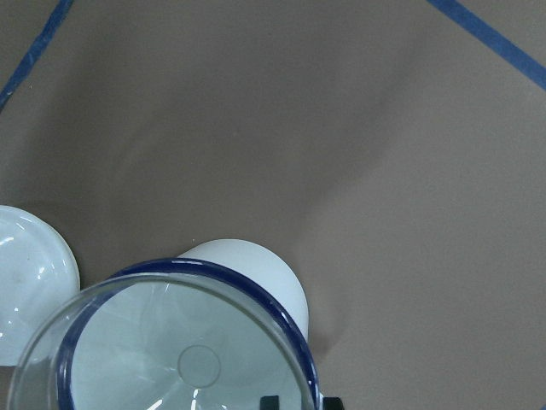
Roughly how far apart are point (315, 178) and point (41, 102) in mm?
196

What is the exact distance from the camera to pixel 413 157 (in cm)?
25.5

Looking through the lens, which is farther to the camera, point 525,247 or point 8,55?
point 8,55

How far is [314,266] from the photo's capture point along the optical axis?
26.6 centimetres

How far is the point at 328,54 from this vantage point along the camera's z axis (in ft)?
0.835

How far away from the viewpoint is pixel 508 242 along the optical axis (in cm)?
25.3

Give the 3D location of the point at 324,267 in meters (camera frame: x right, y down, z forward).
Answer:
(0.035, 0.041, 0.265)

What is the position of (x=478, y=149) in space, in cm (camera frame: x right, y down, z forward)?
(13.0, -3.7, 25.1)

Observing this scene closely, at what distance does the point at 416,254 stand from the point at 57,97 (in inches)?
10.43

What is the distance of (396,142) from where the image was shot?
255 mm

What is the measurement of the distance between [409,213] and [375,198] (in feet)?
0.078

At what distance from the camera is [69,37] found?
0.881ft

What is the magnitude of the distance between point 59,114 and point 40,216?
73mm

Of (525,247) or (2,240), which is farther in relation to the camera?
(2,240)

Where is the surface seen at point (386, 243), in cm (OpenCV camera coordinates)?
(7.4, 2.4, 26.0)

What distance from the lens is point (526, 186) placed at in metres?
0.250

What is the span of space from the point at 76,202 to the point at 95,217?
0.67 inches

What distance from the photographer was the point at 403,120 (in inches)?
9.98

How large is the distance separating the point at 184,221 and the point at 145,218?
2.8 centimetres

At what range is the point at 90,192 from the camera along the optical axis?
0.275 m
